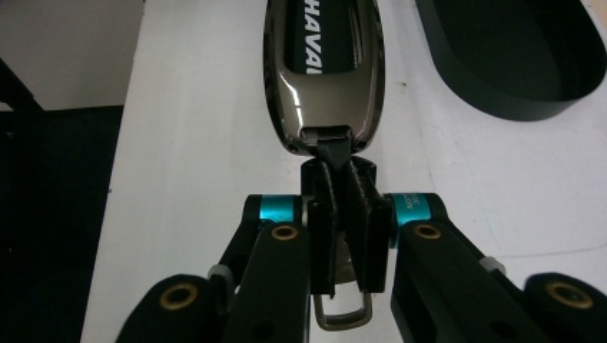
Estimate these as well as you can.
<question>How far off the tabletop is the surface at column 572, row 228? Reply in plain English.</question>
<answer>Its height is 0.000 m.</answer>
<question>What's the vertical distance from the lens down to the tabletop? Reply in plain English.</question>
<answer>It's 0.235 m up.</answer>
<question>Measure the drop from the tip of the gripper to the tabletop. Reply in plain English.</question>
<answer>I'd estimate 0.131 m.</answer>
